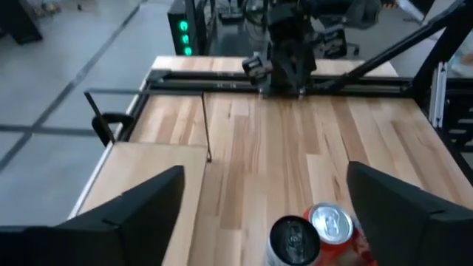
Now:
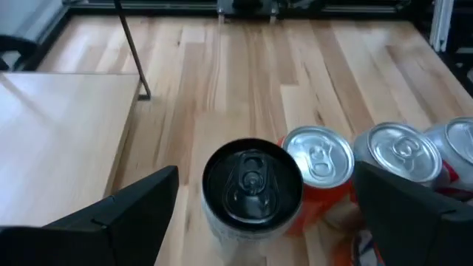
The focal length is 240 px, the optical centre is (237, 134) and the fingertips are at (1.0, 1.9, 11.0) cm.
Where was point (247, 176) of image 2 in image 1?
[291, 236]
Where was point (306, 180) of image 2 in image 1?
[322, 238]
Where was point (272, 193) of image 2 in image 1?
[304, 247]
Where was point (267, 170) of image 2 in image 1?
[302, 234]
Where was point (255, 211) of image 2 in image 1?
[295, 256]
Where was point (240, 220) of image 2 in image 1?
[290, 261]
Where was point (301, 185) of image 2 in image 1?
[319, 241]
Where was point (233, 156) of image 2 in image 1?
[283, 224]
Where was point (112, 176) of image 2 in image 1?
[194, 226]
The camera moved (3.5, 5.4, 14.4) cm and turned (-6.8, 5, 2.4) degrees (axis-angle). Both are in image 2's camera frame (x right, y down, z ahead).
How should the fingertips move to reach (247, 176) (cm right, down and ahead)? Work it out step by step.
Same point in image 1: (291, 236)
Lens distortion: small
Corrected for the turn = (291, 236) rotated by (6.8, -5, -2.4) degrees = (271, 201)
Disparity in y = 201 - 176 = 25 px
Pixels from centre = 201 - 134 = 67 px
Depth = (focal length · move down - pixels from centre · move ahead) / disparity = (240 · 5.4 - 67 · 14.4) / 25 = (1296 - 964.8) / 25 = 331.2 / 25 = 13.2 cm
Right of the camera = (x - centre x) · depth / focal length = (247 - 237) · 13.2 / 240 = 0.6 cm
Down from the camera = (y - centre y) · depth / focal length = (176 - 134) · 13.2 / 240 = 2.3 cm
Offset = (right, down, depth) - fingertips = (0.6, 2.3, 13.2) - (1.0, 1.9, 11.0) = (-0.4, 0.4, 2.2) cm
Between the fingers? no
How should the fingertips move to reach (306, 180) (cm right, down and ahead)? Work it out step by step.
Same point in image 1: (322, 238)
Lens distortion: small
Corrected for the turn = (322, 238) rotated by (6.8, -5, -2.4) degrees = (300, 201)
Disparity in y = 201 - 180 = 21 px
Pixels from centre = 201 - 134 = 67 px
Depth = (focal length · move down - pixels from centre · move ahead) / disparity = (240 · 5.4 - 67 · 14.4) / 21 = (1296 - 964.8) / 21 = 331.2 / 21 = 15.8 cm
Right of the camera = (x - centre x) · depth / focal length = (306 - 237) · 15.8 / 240 = 4.5 cm
Down from the camera = (y - centre y) · depth / focal length = (180 - 134) · 15.8 / 240 = 3.0 cm
Offset = (right, down, depth) - fingertips = (4.5, 3.0, 15.8) - (1.0, 1.9, 11.0) = (3.5, 1.1, 4.8) cm
Between the fingers? no
